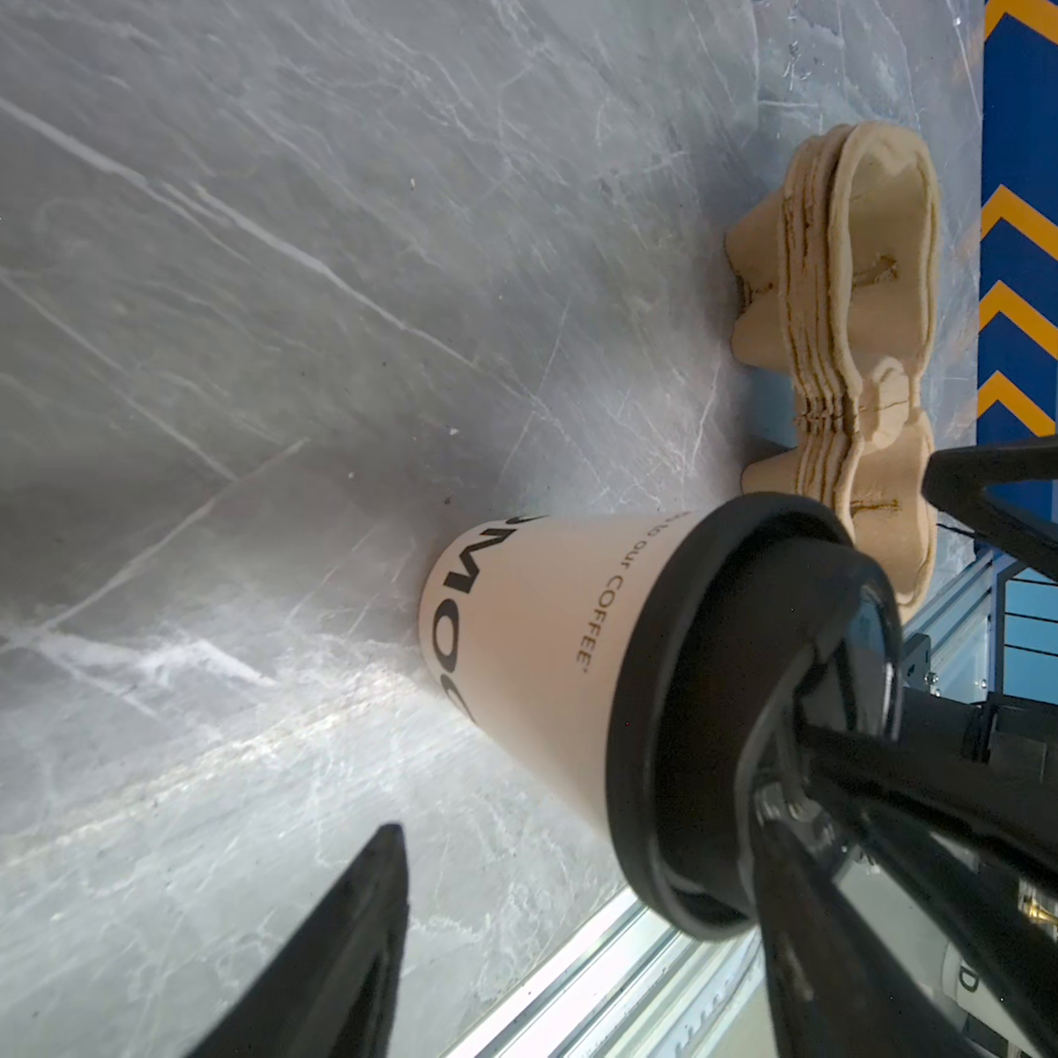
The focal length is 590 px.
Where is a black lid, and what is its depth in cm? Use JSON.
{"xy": [767, 626], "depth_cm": 10.7}
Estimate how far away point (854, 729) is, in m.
0.12
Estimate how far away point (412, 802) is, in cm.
19.4
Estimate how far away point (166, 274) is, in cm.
14.0
